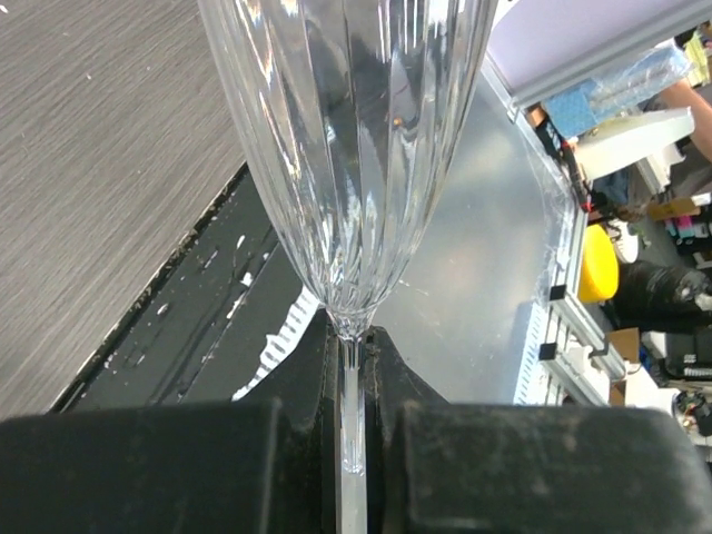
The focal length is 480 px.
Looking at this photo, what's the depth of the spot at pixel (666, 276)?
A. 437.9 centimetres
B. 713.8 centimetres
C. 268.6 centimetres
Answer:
C.
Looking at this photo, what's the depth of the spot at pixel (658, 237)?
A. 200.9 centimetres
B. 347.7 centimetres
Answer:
B.
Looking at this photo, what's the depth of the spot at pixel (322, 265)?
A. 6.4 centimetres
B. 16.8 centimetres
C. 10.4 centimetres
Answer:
C.
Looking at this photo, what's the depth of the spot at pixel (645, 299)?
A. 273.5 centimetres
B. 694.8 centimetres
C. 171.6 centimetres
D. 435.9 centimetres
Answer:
A.
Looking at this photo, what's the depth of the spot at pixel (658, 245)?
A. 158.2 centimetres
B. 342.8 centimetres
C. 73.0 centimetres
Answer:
B.
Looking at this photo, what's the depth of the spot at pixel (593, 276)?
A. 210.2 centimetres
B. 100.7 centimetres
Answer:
A.
